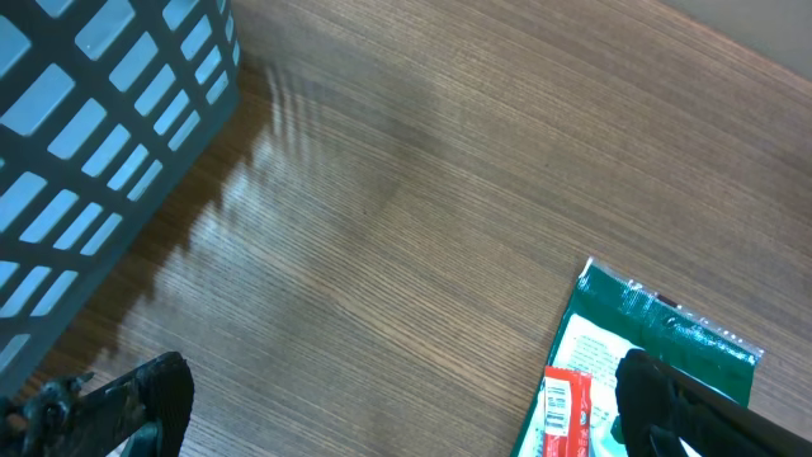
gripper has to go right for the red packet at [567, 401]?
Yes
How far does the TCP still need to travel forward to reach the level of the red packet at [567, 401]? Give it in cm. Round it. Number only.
12
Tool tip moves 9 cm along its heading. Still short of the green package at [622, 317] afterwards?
Yes
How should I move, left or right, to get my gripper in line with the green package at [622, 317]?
right
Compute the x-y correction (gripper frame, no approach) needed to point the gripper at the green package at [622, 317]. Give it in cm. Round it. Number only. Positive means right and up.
15, -11
